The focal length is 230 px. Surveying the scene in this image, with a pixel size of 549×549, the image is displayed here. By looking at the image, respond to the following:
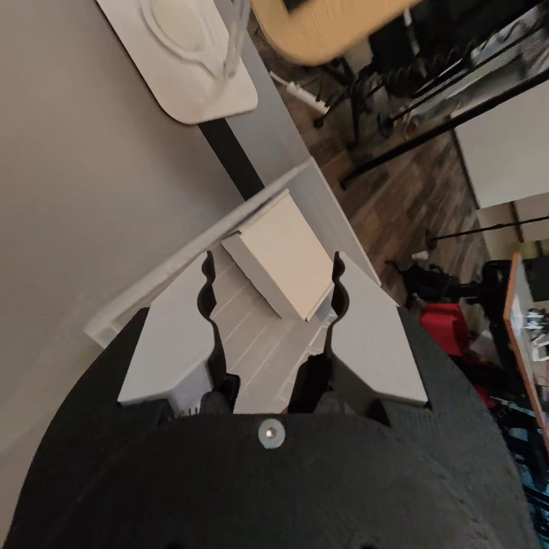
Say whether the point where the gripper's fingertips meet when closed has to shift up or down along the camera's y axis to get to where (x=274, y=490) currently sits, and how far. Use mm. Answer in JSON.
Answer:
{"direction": "down", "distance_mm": 54}

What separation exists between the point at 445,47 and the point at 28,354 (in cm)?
219.4

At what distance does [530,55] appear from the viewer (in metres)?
1.577

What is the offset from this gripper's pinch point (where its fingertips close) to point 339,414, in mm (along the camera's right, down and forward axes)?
(15, 48, -98)

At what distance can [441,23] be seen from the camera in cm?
131.7

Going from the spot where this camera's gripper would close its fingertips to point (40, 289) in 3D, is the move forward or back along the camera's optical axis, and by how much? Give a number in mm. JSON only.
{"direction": "forward", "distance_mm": 56}

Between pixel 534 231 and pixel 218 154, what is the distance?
6888mm

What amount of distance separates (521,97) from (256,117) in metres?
4.252

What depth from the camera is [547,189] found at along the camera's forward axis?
122.41 inches

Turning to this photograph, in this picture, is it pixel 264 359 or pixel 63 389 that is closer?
pixel 63 389

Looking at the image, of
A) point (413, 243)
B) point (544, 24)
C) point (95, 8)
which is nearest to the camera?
point (95, 8)

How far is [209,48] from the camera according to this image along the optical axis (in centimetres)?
32.4

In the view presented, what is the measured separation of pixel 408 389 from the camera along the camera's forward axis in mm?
62

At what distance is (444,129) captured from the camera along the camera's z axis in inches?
53.34

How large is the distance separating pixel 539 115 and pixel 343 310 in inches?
178.56

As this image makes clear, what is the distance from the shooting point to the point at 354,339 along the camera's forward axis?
76 millimetres

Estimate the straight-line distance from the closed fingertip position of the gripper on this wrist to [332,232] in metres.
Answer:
0.209

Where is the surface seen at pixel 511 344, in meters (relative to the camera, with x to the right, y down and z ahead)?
(1.605, 0.476, 1.561)

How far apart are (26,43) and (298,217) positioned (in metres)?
0.320

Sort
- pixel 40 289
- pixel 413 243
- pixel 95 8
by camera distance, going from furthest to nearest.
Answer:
pixel 413 243
pixel 95 8
pixel 40 289

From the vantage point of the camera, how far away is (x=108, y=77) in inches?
10.05

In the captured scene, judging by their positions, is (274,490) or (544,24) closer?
(274,490)

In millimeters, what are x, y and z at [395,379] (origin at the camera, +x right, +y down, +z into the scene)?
(34, 29, 65)

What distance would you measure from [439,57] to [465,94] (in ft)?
3.210

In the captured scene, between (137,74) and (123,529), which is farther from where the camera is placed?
(137,74)

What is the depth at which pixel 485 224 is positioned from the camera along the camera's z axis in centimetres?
393.3

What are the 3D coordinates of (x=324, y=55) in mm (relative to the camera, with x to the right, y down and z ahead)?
(42, -186, 196)
